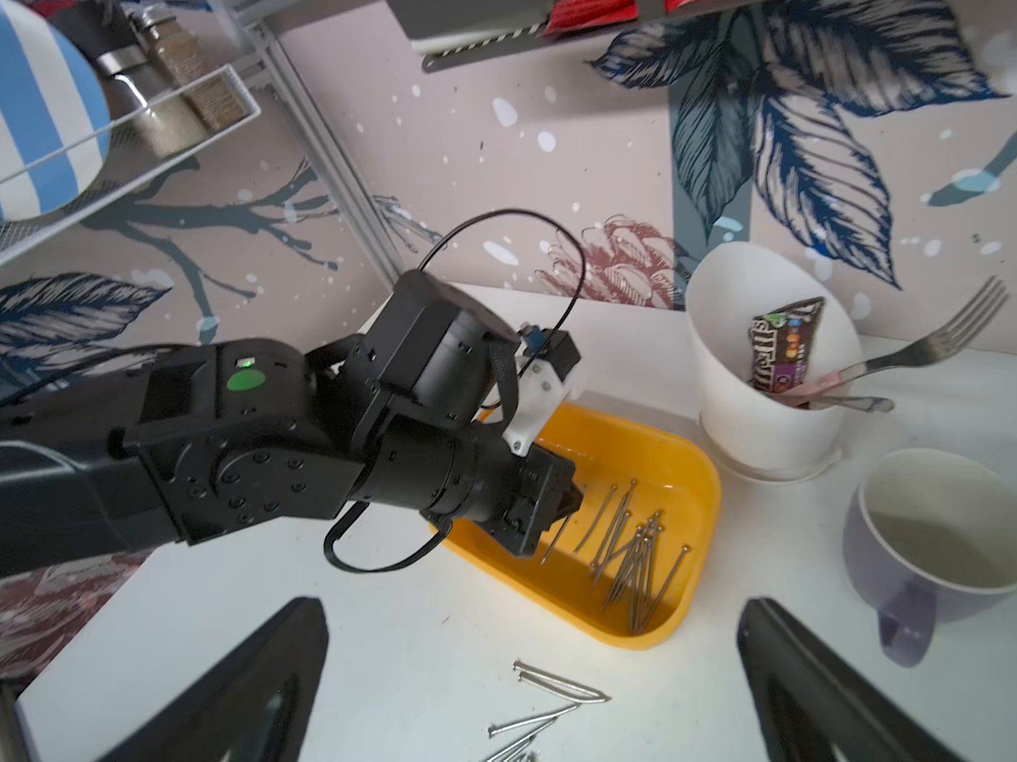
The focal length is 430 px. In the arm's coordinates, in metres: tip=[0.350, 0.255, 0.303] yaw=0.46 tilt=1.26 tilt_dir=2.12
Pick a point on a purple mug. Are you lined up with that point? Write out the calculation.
Purple mug: at (947, 524)
Going straight down, the gripper lands: below the picture
Gap right in the picture ≈ 0.226 m
Gap up in the picture ≈ 0.110 m
Picture right, in the arm's axes = (cos(yaw), sin(yaw)) = (cos(0.46), sin(0.46)) = (0.896, 0.444)
Picture up, in the arm's axes = (-sin(yaw), cos(yaw)) = (-0.444, 0.896)
Move = gap right × picture right + gap up × picture up = 0.226 × (0.896, 0.444) + 0.110 × (-0.444, 0.896) = (0.154, 0.199) m
Target = tip + move = (0.350, 0.255) + (0.154, 0.199) = (0.504, 0.454) m
Distance to move = √(0.154² + 0.199²) = 0.252 m
Lined up (within 0.02 m)? 0.252 ≥ 0.02, so no
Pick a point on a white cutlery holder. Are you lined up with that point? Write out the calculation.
White cutlery holder: at (772, 405)
Going straight down, the gripper lands: below the picture
Gap right in the picture ≈ 0.128 m
Gap up in the picture ≈ 0.166 m
Picture right, in the arm's axes = (cos(yaw), sin(yaw)) = (cos(0.46), sin(0.46)) = (0.896, 0.444)
Picture up, in the arm's axes = (-sin(yaw), cos(yaw)) = (-0.444, 0.896)
Move = gap right × picture right + gap up × picture up = 0.128 × (0.896, 0.444) + 0.166 × (-0.444, 0.896) = (0.041, 0.206) m
Target = tip + move = (0.350, 0.255) + (0.041, 0.206) = (0.391, 0.461) m
Distance to move = √(0.041² + 0.206²) = 0.210 m
Lined up (within 0.02 m)? 0.210 ≥ 0.02, so no
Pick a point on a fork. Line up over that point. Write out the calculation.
Fork: at (941, 340)
Going straight down, the gripper lands: below the picture
Gap right in the picture ≈ 0.238 m
Gap up in the picture ≈ 0.188 m
Picture right, in the arm's axes = (cos(yaw), sin(yaw)) = (cos(0.46), sin(0.46)) = (0.896, 0.444)
Picture up, in the arm's axes = (-sin(yaw), cos(yaw)) = (-0.444, 0.896)
Move = gap right × picture right + gap up × picture up = 0.238 × (0.896, 0.444) + 0.188 × (-0.444, 0.896) = (0.130, 0.274) m
Target = tip + move = (0.350, 0.255) + (0.130, 0.274) = (0.480, 0.529) m
Distance to move = √(0.130² + 0.274²) = 0.303 m
Lined up before moving (within 0.02 m)? 0.303 ≥ 0.02, so no
